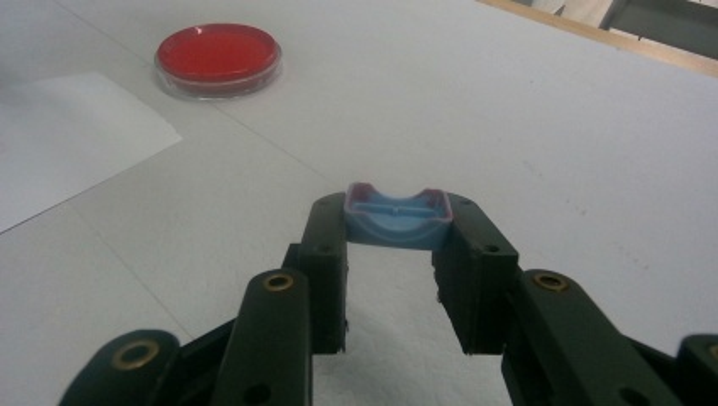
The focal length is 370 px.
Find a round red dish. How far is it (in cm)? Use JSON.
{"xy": [215, 58], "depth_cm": 23.4}
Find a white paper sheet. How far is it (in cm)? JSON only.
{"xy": [80, 131], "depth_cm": 19.7}
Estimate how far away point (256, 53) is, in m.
0.242
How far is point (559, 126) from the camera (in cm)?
23.4
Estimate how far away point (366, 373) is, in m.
0.125
